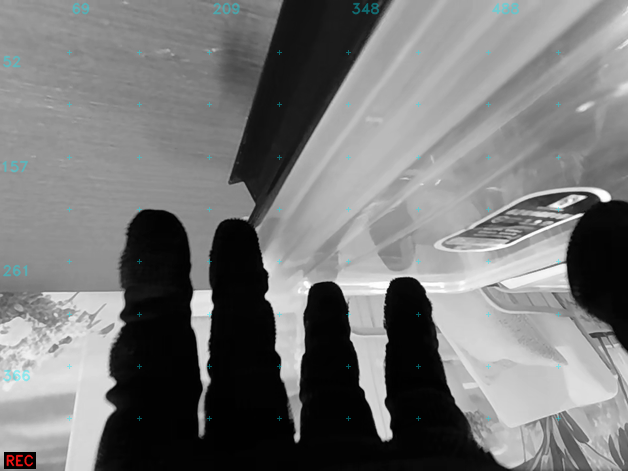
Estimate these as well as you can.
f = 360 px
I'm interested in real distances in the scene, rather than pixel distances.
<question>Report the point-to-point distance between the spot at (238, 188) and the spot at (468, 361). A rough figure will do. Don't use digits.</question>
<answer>Forty-six centimetres.</answer>
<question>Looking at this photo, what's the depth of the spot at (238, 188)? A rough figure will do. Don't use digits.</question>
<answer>Twenty-two centimetres.</answer>
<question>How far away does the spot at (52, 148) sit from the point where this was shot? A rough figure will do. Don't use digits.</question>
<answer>Seventeen centimetres.</answer>
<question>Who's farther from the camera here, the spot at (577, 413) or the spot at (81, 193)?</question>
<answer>The spot at (577, 413).</answer>
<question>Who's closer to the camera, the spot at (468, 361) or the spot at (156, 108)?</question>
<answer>The spot at (156, 108).</answer>
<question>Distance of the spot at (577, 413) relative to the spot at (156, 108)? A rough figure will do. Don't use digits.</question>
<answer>Sixty-eight centimetres.</answer>
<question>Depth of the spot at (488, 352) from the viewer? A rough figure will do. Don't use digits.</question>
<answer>Fifty-five centimetres.</answer>
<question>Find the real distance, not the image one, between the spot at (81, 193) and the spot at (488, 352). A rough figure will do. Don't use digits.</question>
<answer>Fifty-six centimetres.</answer>
